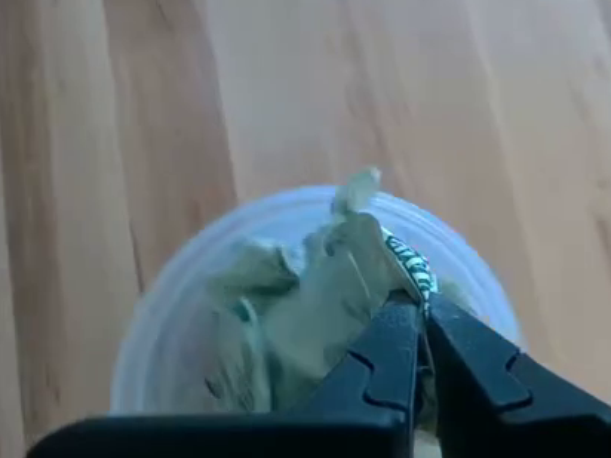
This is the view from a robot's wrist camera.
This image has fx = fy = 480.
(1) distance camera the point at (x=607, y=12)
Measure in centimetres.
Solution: 26.9 cm.
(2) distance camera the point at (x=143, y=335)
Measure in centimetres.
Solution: 13.0 cm.
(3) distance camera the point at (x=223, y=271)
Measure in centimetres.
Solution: 13.5 cm.
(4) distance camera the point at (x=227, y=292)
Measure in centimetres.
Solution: 13.3 cm.
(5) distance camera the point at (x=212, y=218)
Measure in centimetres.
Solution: 21.8 cm.
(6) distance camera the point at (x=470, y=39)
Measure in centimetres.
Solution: 25.4 cm.
